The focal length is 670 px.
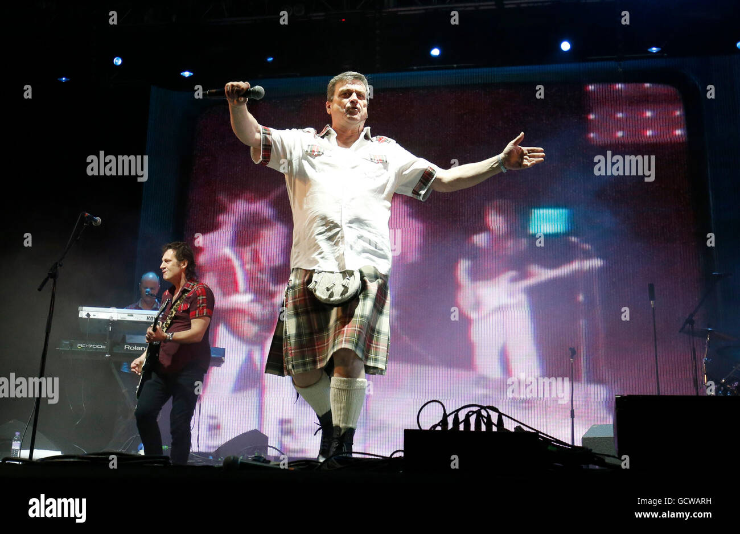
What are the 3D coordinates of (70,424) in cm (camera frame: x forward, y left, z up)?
(655, 294, -155)

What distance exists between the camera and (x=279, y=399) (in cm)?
699

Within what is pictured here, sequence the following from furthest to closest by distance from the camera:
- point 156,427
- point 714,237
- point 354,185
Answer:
point 714,237
point 156,427
point 354,185

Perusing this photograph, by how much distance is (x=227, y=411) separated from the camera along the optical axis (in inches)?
277

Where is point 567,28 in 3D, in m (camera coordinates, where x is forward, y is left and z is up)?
(6.23, -1.85, 2.22)

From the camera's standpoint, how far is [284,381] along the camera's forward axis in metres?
7.04

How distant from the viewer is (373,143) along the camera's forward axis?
10.3 ft

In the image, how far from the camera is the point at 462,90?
736 centimetres

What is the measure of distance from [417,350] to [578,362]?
1638 mm

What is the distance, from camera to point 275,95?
7.61m

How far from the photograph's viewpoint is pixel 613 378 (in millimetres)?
6695

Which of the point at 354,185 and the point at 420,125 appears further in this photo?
the point at 420,125

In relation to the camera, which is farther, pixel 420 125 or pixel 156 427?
pixel 420 125

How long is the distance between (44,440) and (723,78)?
7456mm

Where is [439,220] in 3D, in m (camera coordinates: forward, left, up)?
(7.23, -0.75, 0.50)

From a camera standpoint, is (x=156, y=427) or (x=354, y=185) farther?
(x=156, y=427)

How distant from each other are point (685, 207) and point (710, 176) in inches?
15.2

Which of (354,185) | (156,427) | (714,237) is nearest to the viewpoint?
(354,185)

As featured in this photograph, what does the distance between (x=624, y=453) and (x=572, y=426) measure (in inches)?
175

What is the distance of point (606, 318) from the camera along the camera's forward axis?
6.84 meters

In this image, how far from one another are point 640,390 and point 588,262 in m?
1.38

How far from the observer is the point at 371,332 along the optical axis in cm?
281
